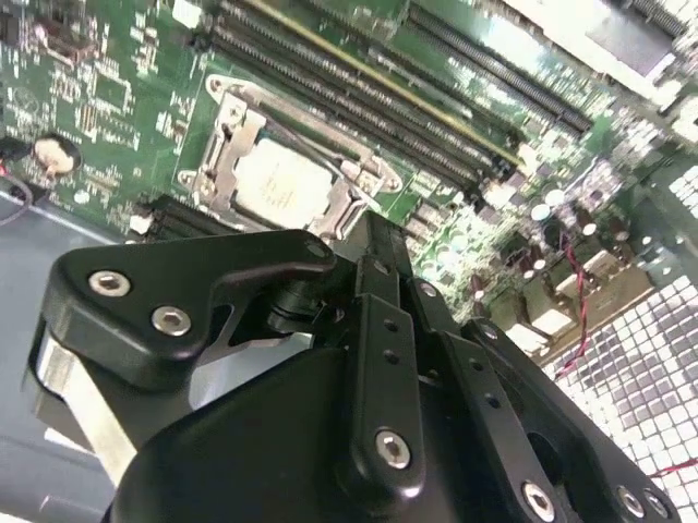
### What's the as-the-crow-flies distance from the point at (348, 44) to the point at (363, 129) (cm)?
About 3.8 centimeters apart.

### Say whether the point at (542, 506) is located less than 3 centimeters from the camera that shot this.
no

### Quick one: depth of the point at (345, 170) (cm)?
I'd say 21.0 centimeters.

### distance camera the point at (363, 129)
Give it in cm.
I'd say 19.8 centimeters.

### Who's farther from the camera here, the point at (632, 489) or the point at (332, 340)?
The point at (332, 340), I'd say.

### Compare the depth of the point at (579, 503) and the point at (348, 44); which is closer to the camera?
Looks like the point at (579, 503).

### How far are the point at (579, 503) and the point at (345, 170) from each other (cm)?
approx 16.2 centimeters

